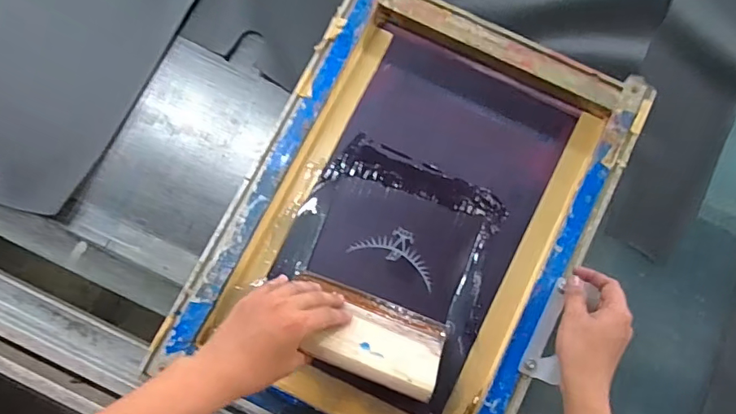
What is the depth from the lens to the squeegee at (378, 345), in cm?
54.8
